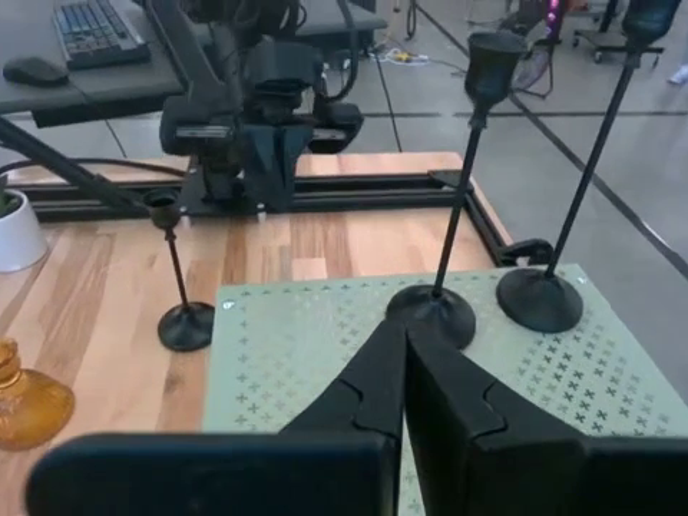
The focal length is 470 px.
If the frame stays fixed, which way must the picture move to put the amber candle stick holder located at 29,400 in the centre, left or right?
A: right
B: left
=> A
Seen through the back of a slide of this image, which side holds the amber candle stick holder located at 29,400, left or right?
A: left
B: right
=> B
